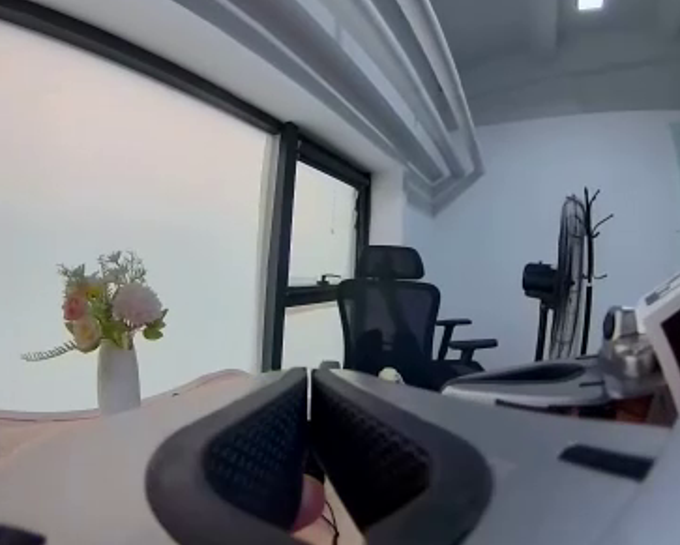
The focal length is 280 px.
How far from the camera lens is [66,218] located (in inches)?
25.47

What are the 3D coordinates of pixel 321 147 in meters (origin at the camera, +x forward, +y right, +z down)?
(1.615, -0.107, -0.769)

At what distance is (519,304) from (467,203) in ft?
3.667

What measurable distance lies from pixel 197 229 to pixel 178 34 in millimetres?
752

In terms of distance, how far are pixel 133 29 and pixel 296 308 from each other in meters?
1.510

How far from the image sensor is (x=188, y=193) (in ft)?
3.352

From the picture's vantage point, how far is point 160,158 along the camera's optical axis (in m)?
0.895

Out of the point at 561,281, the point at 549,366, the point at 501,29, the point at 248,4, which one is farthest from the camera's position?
the point at 501,29

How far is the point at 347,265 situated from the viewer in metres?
2.102

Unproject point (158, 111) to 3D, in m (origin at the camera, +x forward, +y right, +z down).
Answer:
(0.847, -0.702, -0.613)

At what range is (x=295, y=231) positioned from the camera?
5.125ft

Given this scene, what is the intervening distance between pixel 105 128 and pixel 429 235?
111.60 inches

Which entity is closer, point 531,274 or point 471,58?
point 531,274

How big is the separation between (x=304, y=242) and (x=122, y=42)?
1.318 metres

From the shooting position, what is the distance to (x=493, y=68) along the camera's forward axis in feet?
8.309

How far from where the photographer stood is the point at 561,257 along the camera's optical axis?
119.5 cm

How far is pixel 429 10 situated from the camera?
785 millimetres

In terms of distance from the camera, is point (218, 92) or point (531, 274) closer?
point (218, 92)

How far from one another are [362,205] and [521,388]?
209.9cm

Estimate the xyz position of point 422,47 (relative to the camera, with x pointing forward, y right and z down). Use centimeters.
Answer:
(101.8, 39.9, -99.3)

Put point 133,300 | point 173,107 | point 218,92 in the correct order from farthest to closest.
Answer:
1. point 218,92
2. point 173,107
3. point 133,300

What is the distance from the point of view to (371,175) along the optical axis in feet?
7.129

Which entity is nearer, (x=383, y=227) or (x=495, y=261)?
(x=383, y=227)
